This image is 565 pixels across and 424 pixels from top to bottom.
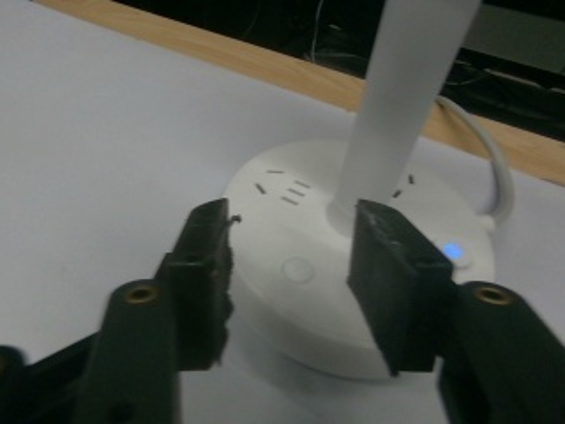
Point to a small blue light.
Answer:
[452, 253]

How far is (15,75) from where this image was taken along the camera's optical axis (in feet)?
0.877

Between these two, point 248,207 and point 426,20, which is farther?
point 248,207

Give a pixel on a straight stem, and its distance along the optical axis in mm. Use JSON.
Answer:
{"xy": [410, 87], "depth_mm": 114}

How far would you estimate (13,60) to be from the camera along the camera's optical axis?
0.922 ft

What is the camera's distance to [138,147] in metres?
0.227

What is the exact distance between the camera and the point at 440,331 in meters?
0.076

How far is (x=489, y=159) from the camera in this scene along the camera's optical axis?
0.859ft

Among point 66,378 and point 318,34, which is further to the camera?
point 318,34

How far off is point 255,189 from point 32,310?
10.4cm

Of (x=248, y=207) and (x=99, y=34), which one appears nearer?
(x=248, y=207)

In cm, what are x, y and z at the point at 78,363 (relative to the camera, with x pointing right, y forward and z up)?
(-3.5, 6.3, -2.6)

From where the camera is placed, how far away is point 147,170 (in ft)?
0.702

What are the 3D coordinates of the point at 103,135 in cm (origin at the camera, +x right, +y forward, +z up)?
(-11.2, 23.2, 4.8)

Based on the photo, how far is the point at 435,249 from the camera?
3.10 inches

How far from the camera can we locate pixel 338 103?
329mm

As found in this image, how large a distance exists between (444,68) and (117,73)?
254mm

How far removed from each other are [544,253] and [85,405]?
0.228 meters

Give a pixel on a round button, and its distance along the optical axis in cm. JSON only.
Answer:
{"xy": [297, 267], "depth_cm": 14.5}

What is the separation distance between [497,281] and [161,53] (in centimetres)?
29.1
